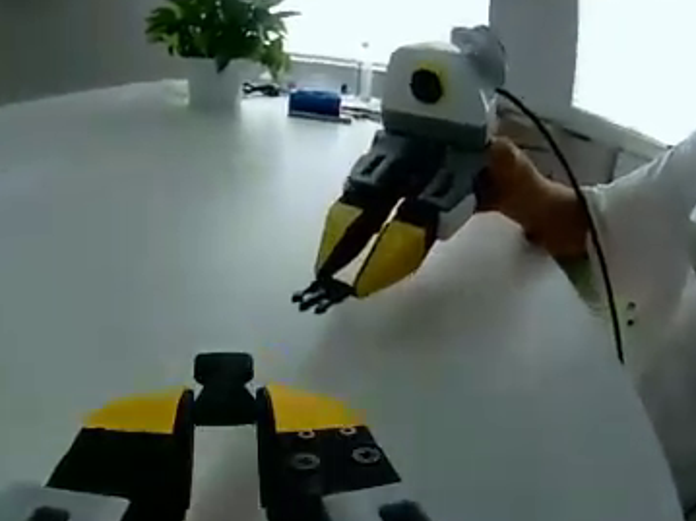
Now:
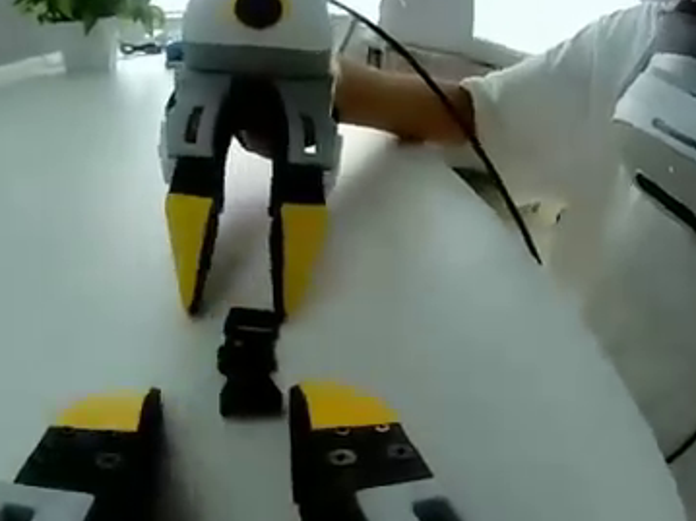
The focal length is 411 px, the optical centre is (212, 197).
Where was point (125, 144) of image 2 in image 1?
[273, 192]
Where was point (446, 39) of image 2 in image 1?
[546, 106]
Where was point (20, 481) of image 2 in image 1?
on the gripper
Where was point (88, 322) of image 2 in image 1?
[277, 349]
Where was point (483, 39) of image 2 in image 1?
[581, 109]
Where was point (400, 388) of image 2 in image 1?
[503, 420]
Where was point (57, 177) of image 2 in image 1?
[218, 215]
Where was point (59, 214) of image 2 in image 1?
[230, 252]
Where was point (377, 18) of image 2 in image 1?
hidden
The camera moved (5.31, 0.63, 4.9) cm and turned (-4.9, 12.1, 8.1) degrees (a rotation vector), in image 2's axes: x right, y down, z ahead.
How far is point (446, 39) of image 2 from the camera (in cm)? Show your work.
In image 1: (546, 106)
Lens distortion: too large to triangulate
Depth by eye ≈ 196.1 cm
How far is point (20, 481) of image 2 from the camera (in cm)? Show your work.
In image 1: it moves with the camera, so can't triangulate
Depth by eye ≈ 5.9 cm
